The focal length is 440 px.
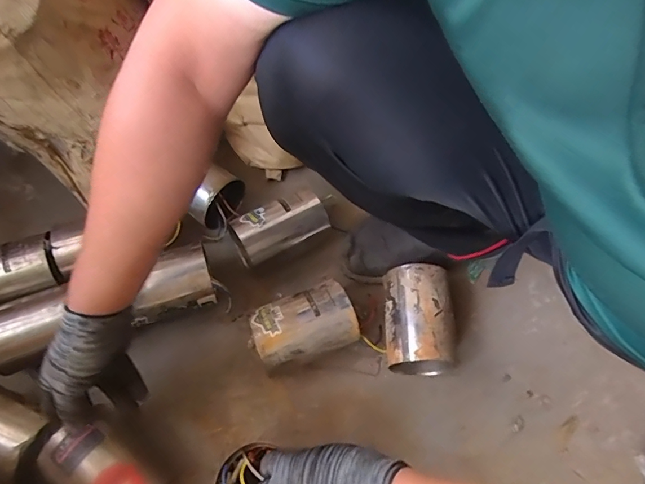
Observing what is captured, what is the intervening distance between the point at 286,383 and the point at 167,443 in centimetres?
16.8

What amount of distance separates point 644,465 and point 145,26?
2.475 feet

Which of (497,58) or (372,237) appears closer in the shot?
(497,58)

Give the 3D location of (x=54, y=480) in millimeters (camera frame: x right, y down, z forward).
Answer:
(-311, 276, 494)

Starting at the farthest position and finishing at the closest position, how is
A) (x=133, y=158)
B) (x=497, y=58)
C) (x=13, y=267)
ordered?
(x=13, y=267) → (x=133, y=158) → (x=497, y=58)

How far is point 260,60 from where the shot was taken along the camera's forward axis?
321mm

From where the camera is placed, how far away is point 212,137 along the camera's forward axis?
15.32 inches

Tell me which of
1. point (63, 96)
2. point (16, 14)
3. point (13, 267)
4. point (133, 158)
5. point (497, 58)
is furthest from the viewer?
point (13, 267)

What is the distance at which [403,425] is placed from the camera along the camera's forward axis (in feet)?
1.86

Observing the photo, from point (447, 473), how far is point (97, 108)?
0.63m

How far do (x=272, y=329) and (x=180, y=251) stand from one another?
0.18 metres

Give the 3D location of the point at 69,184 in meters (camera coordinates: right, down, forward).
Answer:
(-0.380, -0.087, 0.642)

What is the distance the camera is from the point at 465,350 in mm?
649

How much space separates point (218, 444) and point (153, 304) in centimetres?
20.0

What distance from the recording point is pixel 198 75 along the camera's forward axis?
0.33 metres

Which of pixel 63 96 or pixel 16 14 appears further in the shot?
pixel 63 96

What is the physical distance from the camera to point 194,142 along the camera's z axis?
37.8 centimetres

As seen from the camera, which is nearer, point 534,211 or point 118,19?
point 534,211

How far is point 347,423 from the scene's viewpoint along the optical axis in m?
0.57

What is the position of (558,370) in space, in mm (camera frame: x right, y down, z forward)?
(335, 183, 642)

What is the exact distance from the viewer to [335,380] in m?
0.61

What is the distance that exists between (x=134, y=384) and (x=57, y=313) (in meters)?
0.14

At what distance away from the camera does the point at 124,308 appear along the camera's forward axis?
437 millimetres
